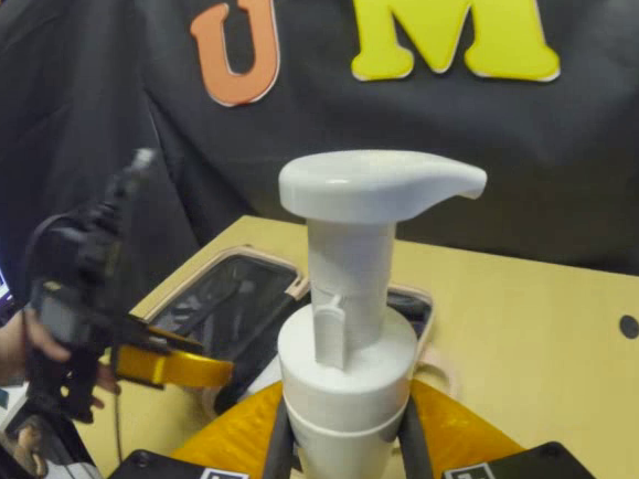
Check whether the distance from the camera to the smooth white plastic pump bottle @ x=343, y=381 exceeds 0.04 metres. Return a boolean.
true
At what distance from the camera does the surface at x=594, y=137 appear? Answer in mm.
438 millimetres or so.
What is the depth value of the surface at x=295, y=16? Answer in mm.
It's about 591 millimetres away.
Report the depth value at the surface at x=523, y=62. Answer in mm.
The camera is 443 millimetres from the surface at x=523, y=62.
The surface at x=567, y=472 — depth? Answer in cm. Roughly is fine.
Somewhere near 5 centimetres.
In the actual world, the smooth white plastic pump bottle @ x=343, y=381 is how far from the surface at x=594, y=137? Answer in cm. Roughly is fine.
About 60 centimetres.
